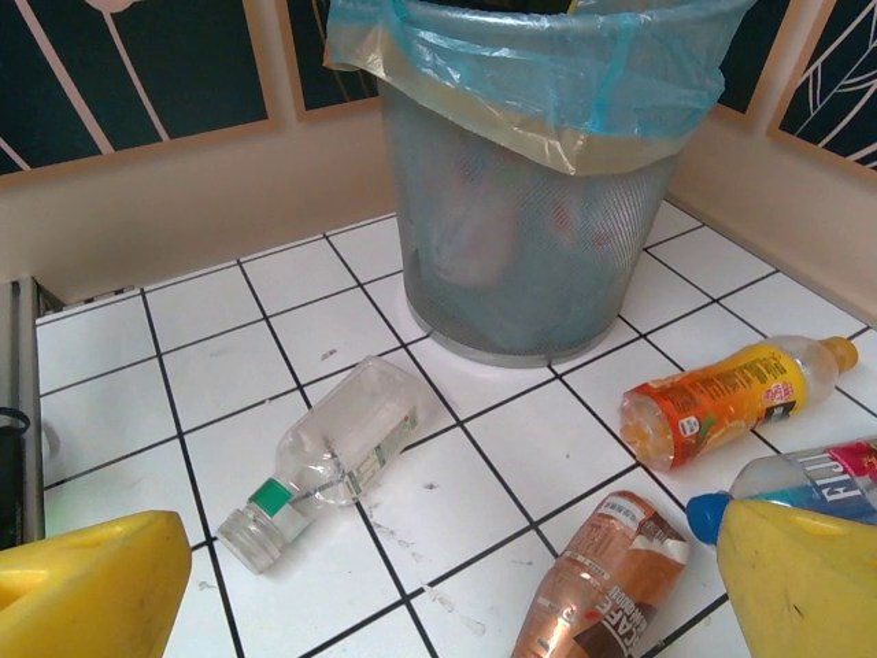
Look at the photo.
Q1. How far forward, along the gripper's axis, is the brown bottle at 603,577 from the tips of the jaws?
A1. 13.6 cm.

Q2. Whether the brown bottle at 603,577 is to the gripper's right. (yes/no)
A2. Yes.

